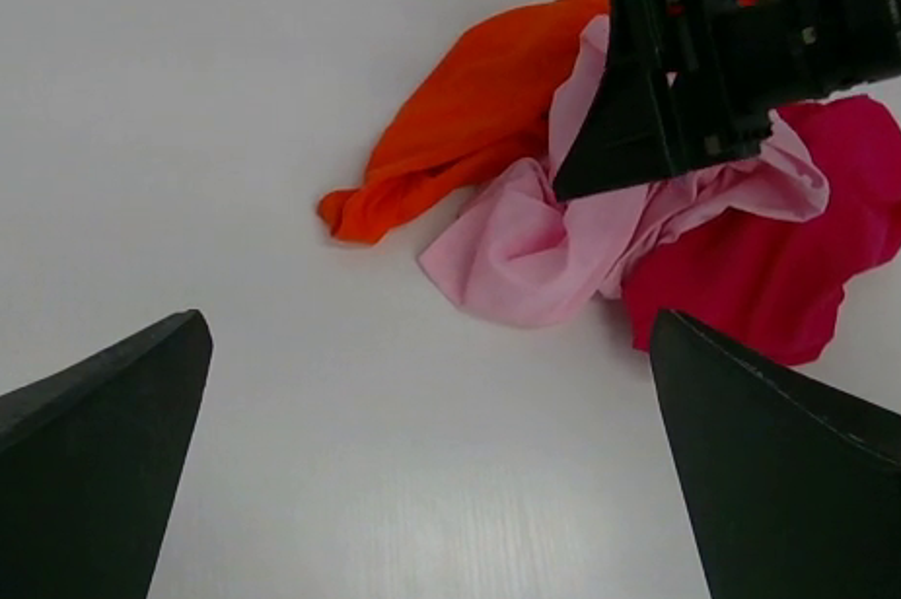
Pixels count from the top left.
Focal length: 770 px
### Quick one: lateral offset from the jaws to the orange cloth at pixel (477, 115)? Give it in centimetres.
Right 3 centimeters

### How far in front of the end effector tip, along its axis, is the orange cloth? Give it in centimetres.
36 centimeters

